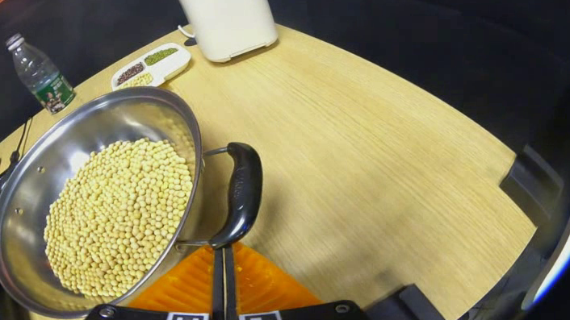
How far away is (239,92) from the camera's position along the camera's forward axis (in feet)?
0.966

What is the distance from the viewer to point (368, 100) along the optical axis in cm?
24.9

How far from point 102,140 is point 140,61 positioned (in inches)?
10.00

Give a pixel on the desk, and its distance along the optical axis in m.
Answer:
[363, 134], 0.225 m

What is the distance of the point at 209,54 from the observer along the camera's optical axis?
0.318 meters

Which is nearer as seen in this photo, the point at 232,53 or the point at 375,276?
the point at 375,276

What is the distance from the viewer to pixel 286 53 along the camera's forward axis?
329mm

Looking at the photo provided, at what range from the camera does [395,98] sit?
24.4 cm

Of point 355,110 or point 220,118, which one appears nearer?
point 355,110

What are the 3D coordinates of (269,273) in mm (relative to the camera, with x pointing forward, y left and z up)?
(108, 4, -59)

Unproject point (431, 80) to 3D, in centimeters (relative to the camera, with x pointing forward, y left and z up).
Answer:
(58.4, -41.2, 21.9)

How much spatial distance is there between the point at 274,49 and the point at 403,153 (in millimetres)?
249

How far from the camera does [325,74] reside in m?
0.286

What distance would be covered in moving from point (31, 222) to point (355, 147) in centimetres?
35.0

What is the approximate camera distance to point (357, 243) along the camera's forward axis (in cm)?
16.9

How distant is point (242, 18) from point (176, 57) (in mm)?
149

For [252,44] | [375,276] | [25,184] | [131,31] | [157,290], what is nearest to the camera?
[157,290]

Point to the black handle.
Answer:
[240, 190]

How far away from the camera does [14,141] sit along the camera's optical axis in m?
0.345
